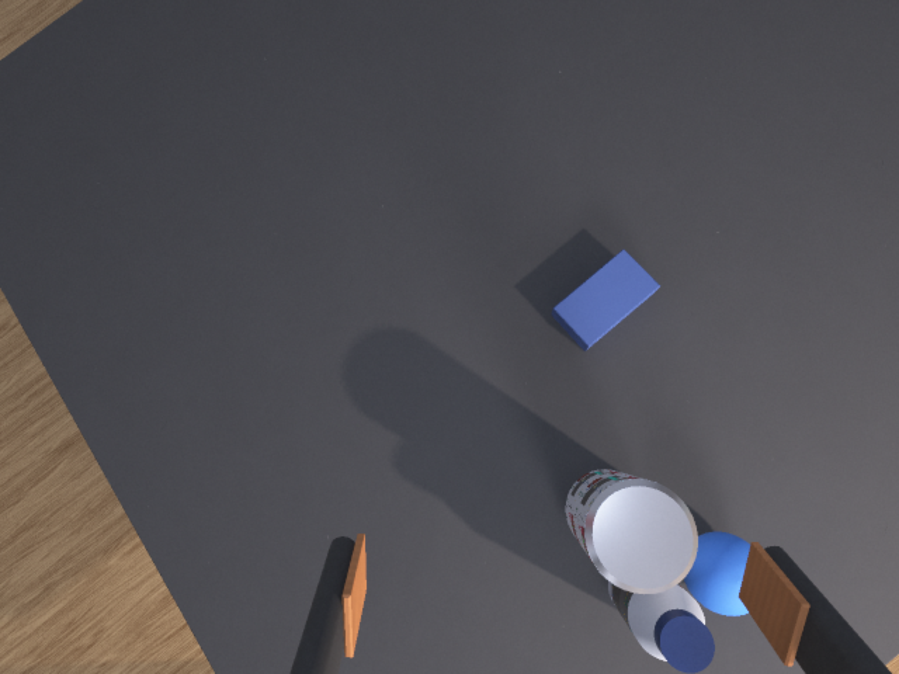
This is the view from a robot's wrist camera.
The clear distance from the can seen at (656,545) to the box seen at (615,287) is 9.9 centimeters.
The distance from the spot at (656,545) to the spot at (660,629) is 4.7 centimeters.
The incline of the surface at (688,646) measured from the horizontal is 0°.
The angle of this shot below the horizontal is 77°.
